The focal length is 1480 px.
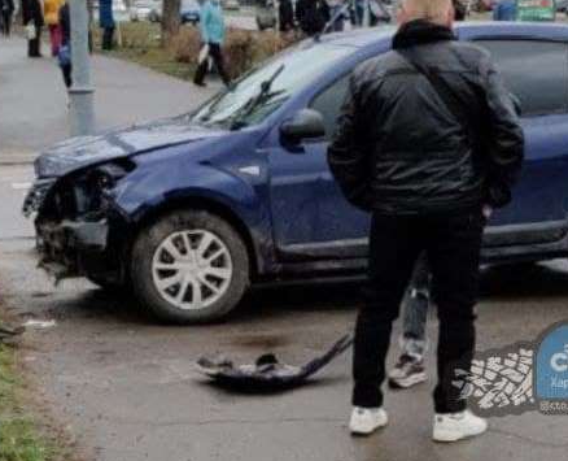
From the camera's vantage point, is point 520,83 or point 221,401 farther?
point 520,83

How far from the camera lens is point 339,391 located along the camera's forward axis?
6.64 metres

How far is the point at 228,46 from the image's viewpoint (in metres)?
27.8

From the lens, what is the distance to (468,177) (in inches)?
217

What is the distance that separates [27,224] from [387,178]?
7.35 metres

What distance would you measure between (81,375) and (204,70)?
66.4ft

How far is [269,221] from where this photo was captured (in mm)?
8244

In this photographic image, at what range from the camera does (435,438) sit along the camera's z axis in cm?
576

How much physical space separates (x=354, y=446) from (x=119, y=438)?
0.97 m

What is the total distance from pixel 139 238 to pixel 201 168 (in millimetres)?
519

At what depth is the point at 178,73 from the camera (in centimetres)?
3087

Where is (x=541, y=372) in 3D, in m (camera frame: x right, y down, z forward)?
(1.15, 0.63, 6.65)

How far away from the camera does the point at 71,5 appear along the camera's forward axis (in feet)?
41.5

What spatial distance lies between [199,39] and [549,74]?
25444mm

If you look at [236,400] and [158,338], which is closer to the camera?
[236,400]

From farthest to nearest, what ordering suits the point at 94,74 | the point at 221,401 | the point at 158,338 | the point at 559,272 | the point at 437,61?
the point at 94,74
the point at 559,272
the point at 158,338
the point at 221,401
the point at 437,61

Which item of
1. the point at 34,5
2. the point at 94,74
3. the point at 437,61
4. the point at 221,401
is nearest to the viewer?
the point at 437,61

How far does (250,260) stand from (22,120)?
47.9 feet

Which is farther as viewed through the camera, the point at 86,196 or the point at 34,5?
the point at 34,5

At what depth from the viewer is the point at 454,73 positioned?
5484mm

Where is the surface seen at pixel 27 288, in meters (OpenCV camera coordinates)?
(-1.66, 0.38, 9.54)

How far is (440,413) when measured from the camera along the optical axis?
5757mm

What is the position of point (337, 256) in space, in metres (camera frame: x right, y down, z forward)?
(0.30, 0.15, 8.31)
